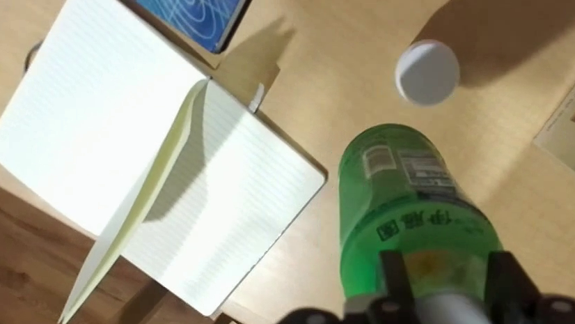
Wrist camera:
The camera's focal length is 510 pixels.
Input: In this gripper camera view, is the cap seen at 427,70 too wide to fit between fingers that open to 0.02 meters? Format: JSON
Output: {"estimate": true}
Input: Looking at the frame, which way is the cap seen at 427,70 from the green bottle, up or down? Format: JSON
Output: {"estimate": "up"}
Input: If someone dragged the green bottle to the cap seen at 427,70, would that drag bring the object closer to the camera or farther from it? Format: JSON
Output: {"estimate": "farther"}
